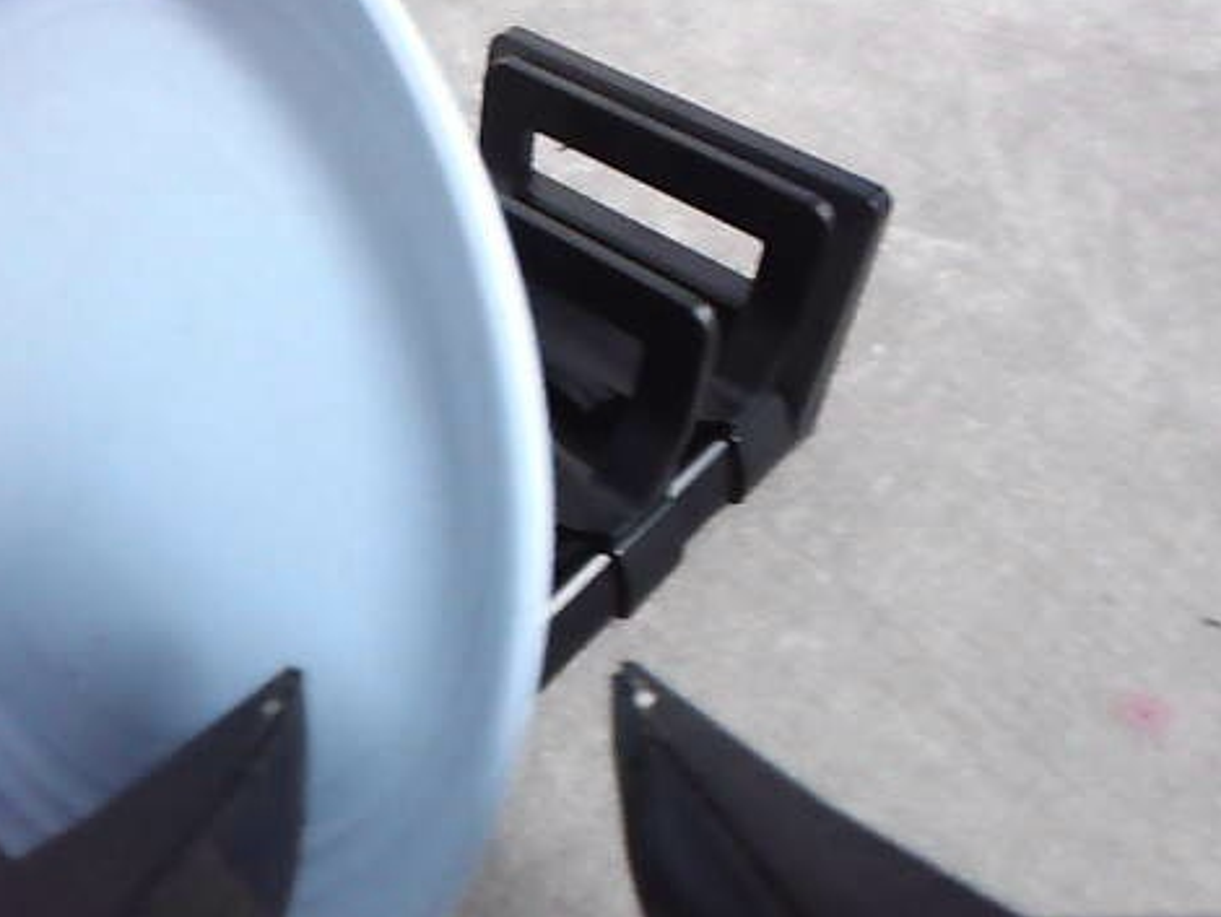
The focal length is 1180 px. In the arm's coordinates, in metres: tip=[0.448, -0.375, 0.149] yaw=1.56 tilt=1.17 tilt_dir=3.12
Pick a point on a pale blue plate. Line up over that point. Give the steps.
Pale blue plate: pixel (133, 362)
Where the gripper would land: (461, 734)
Offset right in the picture ≈ -0.051 m
Offset up in the picture ≈ 0.067 m
Picture right, in the arm's axes = (cos(yaw), sin(yaw)) = (cos(1.56), sin(1.56)) = (0.011, 1.000)
Picture up, in the arm's axes = (-sin(yaw), cos(yaw)) = (-1.000, 0.011)
Move = offset right × picture right + offset up × picture up = -0.051 × (0.011, 1.000) + 0.067 × (-1.000, 0.011) = (-0.068, -0.050) m
Target = tip + move = (0.448, -0.375) + (-0.068, -0.050) = (0.380, -0.425) m
Distance to move = √((-0.068)² + (-0.050)²) = 0.084 m
Lined up to begin with (within 0.02 m)? 0.084 ≥ 0.02, so no
